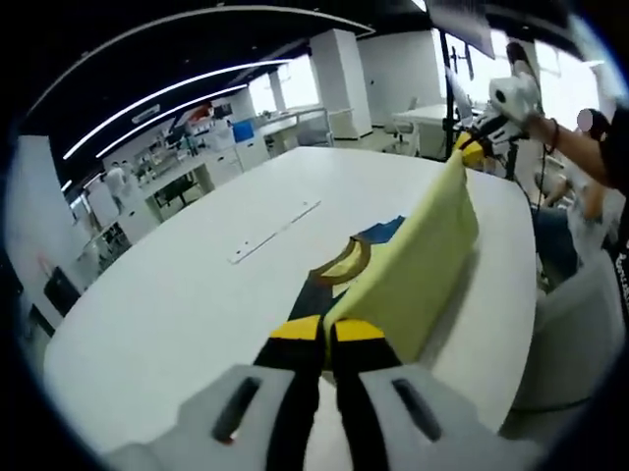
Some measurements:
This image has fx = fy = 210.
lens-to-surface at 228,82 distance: 496 cm
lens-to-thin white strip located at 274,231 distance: 51 cm
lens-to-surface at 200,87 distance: 427 cm
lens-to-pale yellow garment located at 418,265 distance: 16 cm
